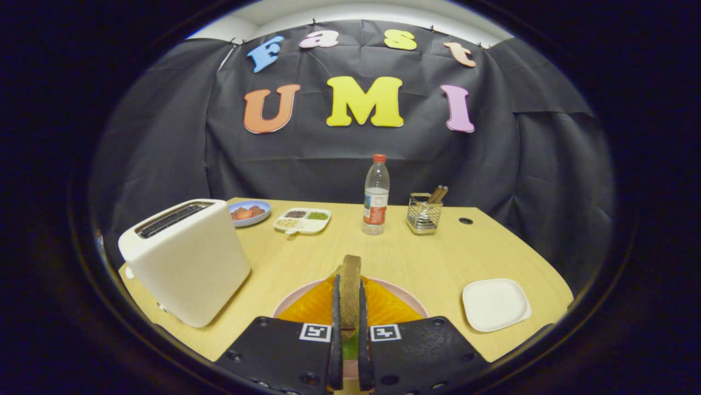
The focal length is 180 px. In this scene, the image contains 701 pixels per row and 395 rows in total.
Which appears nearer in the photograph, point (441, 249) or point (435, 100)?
point (441, 249)

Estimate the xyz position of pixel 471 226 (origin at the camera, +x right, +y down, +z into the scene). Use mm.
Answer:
(410, 102, 523)

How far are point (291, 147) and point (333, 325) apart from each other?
2.723ft

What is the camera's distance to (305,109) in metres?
0.71

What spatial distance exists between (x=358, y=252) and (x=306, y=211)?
0.911 ft

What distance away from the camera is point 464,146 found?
0.73 metres

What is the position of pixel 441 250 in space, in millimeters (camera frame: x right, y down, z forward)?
(219, 145, 395)

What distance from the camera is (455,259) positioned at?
1.156 ft

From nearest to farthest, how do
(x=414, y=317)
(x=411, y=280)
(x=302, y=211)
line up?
(x=414, y=317) → (x=411, y=280) → (x=302, y=211)

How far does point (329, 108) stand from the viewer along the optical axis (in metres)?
0.71

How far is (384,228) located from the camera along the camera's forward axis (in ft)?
1.71

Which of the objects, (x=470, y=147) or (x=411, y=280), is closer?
(x=411, y=280)

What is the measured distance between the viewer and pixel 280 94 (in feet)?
2.20

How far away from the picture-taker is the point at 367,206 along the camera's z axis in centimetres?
46.8

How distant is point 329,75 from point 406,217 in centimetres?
83.7

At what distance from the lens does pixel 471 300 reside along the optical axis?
0.21 metres

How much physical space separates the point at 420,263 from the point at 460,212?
0.44 metres

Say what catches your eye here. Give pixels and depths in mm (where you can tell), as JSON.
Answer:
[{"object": "wooden table", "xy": [427, 258], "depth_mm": 371}, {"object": "pink plate", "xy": [286, 302], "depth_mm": 195}, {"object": "white toaster", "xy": [186, 258]}, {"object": "small white square tray", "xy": [495, 304]}, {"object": "blue dish", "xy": [249, 212], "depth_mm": 514}, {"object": "wire utensil holder", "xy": [424, 213]}]
